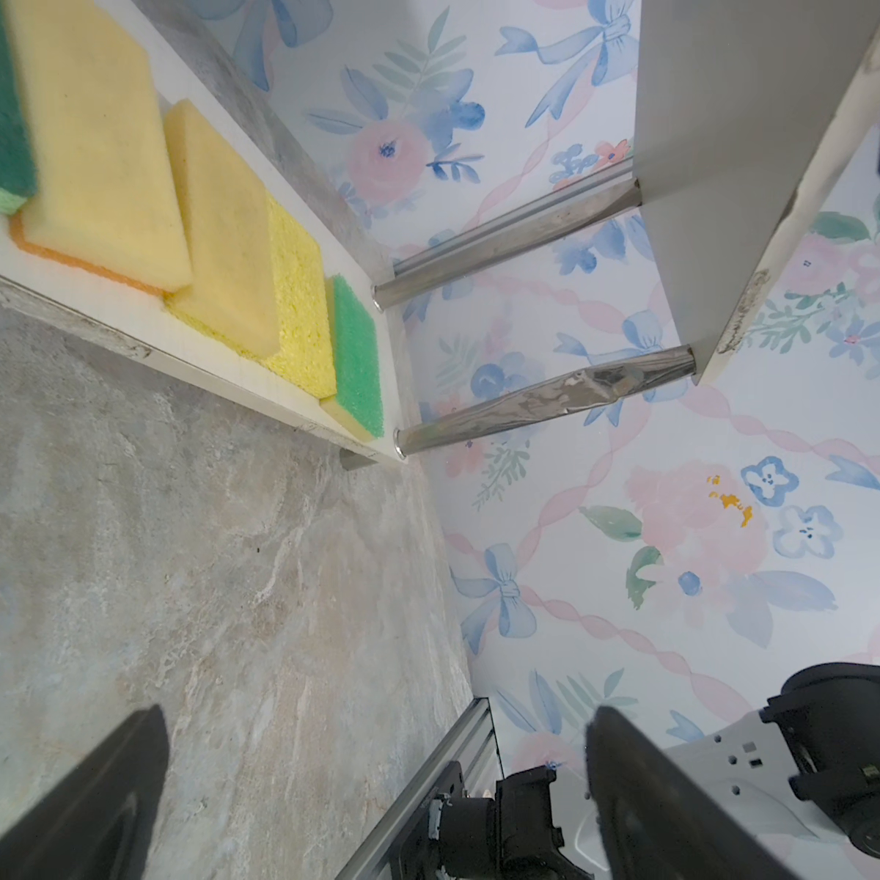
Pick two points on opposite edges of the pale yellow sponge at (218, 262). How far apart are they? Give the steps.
True size ≈ 12.0 cm
Endpoints: (208, 122), (225, 341)
Size in the image = √((225 − 208)² + (341 − 122)²) = 220 px
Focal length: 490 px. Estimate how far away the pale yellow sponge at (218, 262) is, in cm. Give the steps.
Depth = focal length × true size / size in the image = 490 × 12.0 / 220 = 26.7 cm
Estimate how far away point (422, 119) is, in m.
0.665
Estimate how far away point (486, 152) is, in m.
0.740
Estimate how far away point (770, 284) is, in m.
0.262
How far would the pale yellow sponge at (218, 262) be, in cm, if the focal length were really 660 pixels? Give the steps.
Depth = focal length × true size / size in the image = 660 × 12.0 / 220 = 36.0 cm
